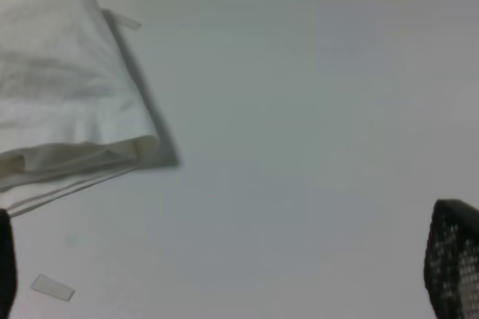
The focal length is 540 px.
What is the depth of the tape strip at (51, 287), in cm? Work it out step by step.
Real size ~ 2.6 cm
Edge pixels: (35, 280), (70, 297)
Size in the image = sqrt((70 - 35)**2 + (297 - 280)**2) = 39 px
Depth = focal length * real size / size in the image = 540 * 2.6 / 39 = 36.0 cm
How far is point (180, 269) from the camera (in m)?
0.35
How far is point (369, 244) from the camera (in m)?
0.37
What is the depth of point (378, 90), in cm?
46.8
